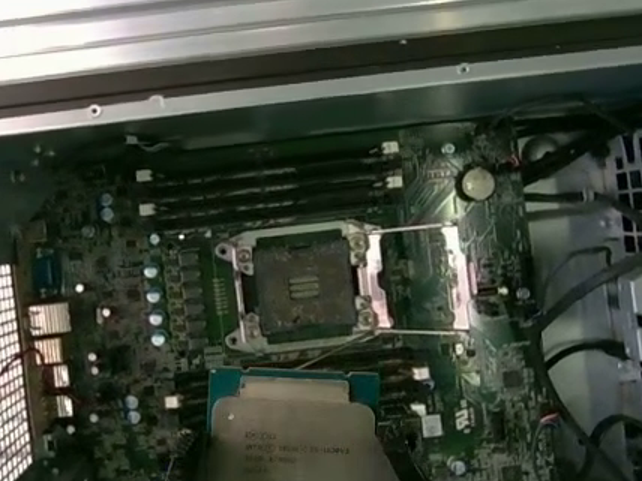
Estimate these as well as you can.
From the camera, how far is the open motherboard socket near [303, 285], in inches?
Roughly 14.5 inches from the viewpoint.

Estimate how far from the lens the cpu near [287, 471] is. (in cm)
Around 15.5 centimetres.

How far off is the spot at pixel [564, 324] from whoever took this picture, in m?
Approximately 0.403 metres.

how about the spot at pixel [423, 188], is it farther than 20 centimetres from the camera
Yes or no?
yes

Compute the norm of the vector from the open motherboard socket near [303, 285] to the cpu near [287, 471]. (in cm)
I'd say 21.5 centimetres.

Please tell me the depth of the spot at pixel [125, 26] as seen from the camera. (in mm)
I'd estimate 377 millimetres.

